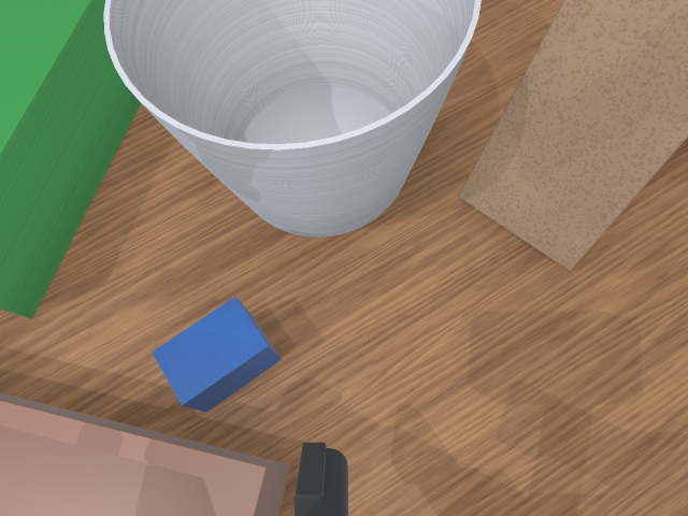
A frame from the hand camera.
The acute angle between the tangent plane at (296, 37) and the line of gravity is 10 deg.
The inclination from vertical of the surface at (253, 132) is 89 deg.
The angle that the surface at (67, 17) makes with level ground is 0 deg.
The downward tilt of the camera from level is 69 deg.
